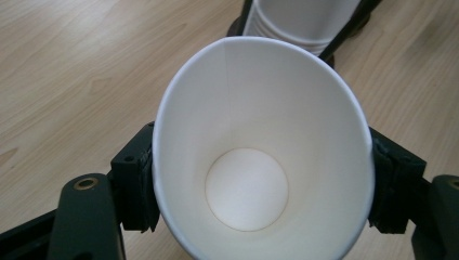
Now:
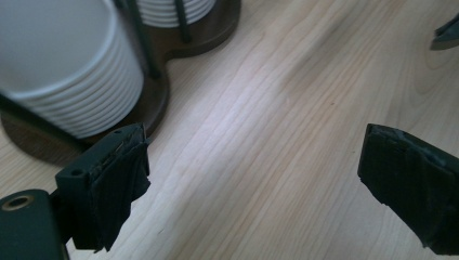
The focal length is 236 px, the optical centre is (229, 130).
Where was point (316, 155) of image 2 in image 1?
[428, 116]
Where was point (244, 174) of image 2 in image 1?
[384, 122]
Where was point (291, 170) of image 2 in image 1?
[413, 123]
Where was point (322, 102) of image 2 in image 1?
[427, 83]
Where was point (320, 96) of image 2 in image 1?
[426, 79]
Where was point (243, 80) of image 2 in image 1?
[373, 61]
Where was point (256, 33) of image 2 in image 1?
[377, 30]
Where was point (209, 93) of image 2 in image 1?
[353, 67]
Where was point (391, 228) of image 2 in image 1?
out of view
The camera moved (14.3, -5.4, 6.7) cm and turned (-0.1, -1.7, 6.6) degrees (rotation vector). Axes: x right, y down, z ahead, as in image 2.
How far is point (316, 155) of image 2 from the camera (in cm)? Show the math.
Same point in image 1: (428, 116)
Lens distortion: small
Corrected for the turn = (428, 116) rotated by (0.1, 1.7, -6.6) degrees = (437, 91)
Shift in x = 437 − 316 = 121 px
Pixels from centre = 437 − 229 = 208 px
Depth = (focal length × move right − pixels from centre × move ahead) ÷ shift = (236 × 14.3 − 208 × 6.7) ÷ 121 = (3374.8 − 1393.6) ÷ 121 = 1981.2 ÷ 121 = 16.4 cm
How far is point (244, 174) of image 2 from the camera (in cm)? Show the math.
Same point in image 1: (384, 122)
Lens distortion: small
Corrected for the turn = (384, 122) rotated by (0.1, 1.7, -6.6) degrees = (392, 103)
Shift in x = 392 − 244 = 148 px
Pixels from centre = 392 − 229 = 163 px
Depth = (focal length × move right − pixels from centre × move ahead) ÷ shift = (236 × 14.3 − 163 × 6.7) ÷ 148 = (3374.8 − 1092.1) ÷ 148 = 2282.7 ÷ 148 = 15.4 cm
